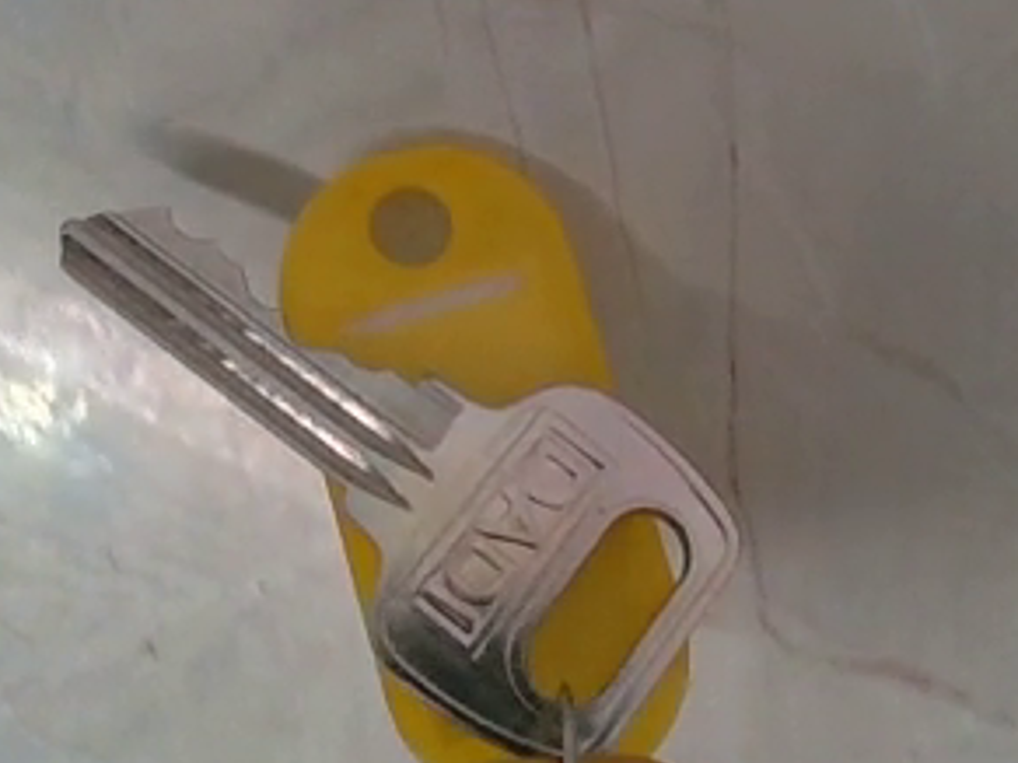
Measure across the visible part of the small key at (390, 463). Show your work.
Physical size: about 5.7 cm
Edges: (65, 246), (673, 652)
Apparent size = sqrt((673 - 65)^2 + (652 - 246)^2) = 731 px
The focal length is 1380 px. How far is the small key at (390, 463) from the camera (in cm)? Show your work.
Depth = focal length * physical size / apparent size = 1380 * 5.7 / 731 = 10.8 cm
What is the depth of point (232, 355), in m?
0.10
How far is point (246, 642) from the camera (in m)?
0.12
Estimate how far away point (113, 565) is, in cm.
12.0
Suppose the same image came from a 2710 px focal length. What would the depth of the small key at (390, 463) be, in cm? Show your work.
Depth = focal length * physical size / apparent size = 2710 * 5.7 / 731 = 21.1 cm
